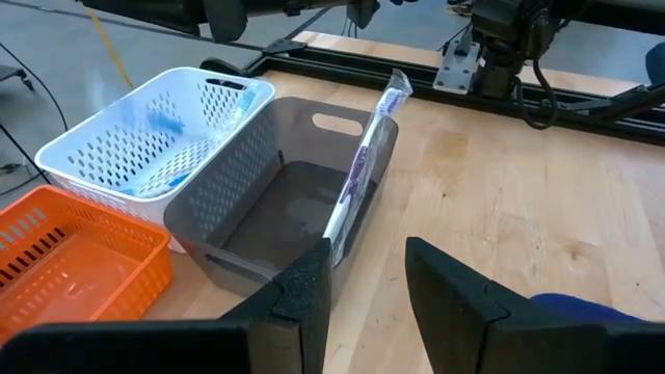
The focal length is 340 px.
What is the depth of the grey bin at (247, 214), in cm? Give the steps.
True size: about 20.2 cm
Edges: (200, 265), (355, 110)
Size in the image = sqrt((355 - 200)^2 + (265 - 110)^2) = 219 px
Depth = focal length * true size / size in the image = 340 * 20.2 / 219 = 31.4 cm
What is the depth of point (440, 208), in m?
0.352
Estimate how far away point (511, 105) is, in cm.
46.0
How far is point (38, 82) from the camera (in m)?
2.200
